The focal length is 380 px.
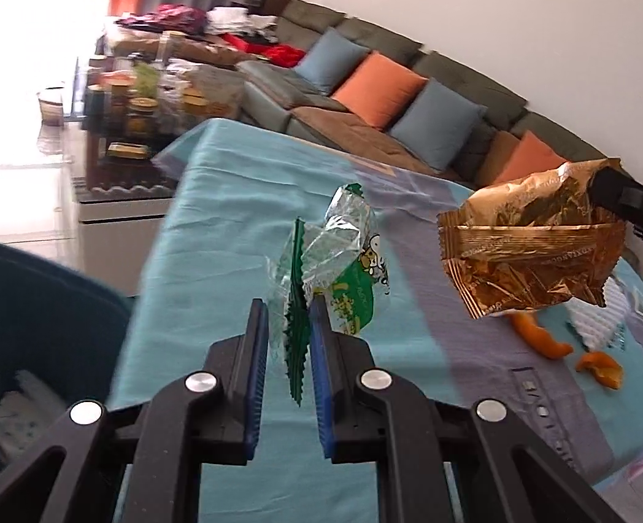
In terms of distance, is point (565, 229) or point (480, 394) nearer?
point (565, 229)

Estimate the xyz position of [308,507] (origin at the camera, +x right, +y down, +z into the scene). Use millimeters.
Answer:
(-3, 114, 147)

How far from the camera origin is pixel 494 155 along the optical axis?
1.589 m

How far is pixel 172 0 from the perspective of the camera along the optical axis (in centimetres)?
269.8

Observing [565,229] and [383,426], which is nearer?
[383,426]

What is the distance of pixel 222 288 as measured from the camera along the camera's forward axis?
23.5cm

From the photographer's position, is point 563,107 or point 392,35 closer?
point 563,107

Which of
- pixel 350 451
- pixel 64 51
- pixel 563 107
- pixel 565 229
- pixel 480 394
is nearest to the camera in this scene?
pixel 350 451

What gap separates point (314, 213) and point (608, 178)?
25.5 cm

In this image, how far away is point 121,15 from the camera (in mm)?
2421

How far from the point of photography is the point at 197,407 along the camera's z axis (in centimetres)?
7.1

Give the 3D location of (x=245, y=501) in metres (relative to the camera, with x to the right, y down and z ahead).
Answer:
(-0.030, 0.106, 0.139)

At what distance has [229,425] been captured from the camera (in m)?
0.070

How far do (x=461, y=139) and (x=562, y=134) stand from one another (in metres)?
0.534

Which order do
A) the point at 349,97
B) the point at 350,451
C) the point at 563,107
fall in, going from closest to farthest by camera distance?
the point at 350,451 < the point at 563,107 < the point at 349,97

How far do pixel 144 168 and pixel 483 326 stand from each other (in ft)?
2.726

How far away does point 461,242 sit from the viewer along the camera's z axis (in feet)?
0.530

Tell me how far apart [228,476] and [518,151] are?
5.454 ft

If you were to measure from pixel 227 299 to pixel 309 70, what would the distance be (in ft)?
7.482

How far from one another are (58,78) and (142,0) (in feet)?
4.115

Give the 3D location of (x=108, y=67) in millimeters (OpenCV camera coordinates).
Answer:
(-740, -664, 1038)

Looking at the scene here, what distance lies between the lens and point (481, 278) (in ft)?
0.520

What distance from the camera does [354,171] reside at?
446 millimetres
